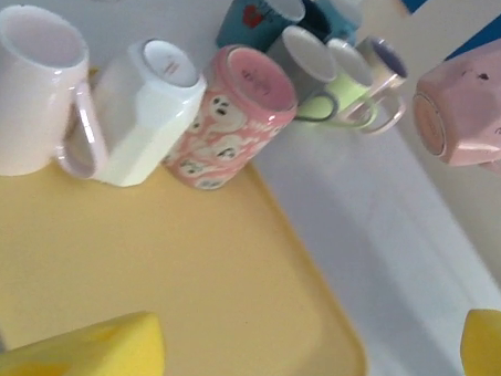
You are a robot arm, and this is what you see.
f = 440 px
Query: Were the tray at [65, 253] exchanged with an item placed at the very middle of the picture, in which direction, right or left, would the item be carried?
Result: left
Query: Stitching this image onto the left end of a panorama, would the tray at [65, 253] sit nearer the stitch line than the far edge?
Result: no
